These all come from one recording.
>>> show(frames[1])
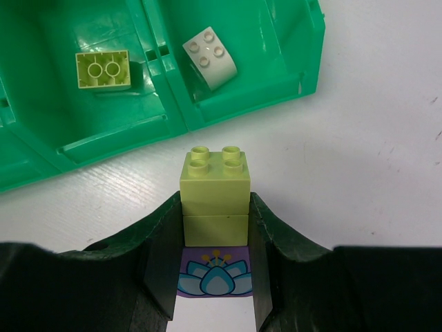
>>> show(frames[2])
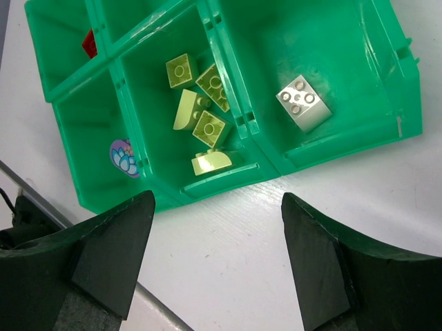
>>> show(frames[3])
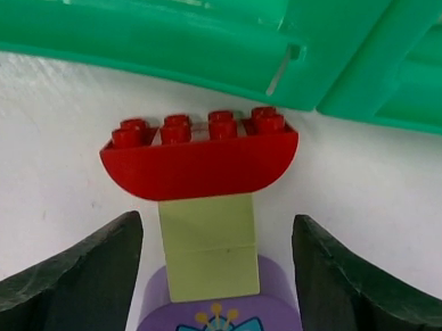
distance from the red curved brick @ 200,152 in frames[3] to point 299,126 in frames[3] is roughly 5.1 cm
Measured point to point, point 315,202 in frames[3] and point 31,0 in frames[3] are 12.5 cm apart.
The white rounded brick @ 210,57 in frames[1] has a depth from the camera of 24.8 cm.
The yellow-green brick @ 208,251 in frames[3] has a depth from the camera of 15.2 cm.
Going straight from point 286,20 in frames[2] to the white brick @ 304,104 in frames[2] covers 9.5 cm.
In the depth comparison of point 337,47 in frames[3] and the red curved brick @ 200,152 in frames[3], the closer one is point 337,47 in frames[3].
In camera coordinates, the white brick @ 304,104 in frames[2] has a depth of 25.9 cm.
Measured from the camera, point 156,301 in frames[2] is 39.5 cm away.
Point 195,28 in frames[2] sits 27.3 cm from the camera.
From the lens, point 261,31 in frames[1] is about 26.8 cm away.
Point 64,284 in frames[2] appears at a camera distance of 7.1 cm.
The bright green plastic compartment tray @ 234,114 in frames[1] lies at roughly 24.1 cm from the camera.
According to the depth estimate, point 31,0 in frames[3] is 11.4 cm from the camera.
